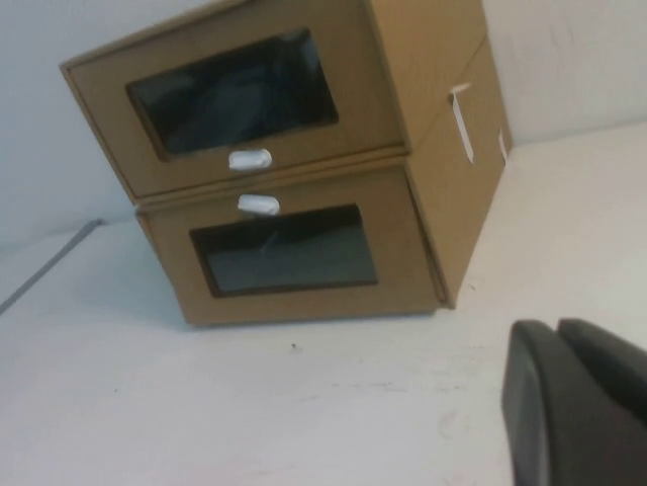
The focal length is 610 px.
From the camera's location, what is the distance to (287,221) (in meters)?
0.532

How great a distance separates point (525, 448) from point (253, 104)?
1.505 feet

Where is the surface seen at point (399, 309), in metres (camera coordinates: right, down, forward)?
(0.072, 0.051, 0.520)

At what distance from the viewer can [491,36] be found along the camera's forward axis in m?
0.708

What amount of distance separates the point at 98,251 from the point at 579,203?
745mm

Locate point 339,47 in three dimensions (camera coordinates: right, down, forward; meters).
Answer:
(0.017, -0.143, 0.432)

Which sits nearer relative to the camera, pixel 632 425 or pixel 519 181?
pixel 632 425

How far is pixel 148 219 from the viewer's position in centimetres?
59.0

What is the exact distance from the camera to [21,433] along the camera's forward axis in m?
0.585

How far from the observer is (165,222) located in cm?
58.3

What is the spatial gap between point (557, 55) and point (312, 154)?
0.375m

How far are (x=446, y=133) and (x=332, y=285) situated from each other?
0.547ft

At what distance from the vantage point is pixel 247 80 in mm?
476

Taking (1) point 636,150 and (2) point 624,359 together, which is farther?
(1) point 636,150

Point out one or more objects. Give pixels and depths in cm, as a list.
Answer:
- thin white strip (461,124): 57.9 cm

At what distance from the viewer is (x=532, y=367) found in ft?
0.295

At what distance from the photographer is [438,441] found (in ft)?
1.275

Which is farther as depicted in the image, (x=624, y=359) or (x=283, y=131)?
(x=283, y=131)
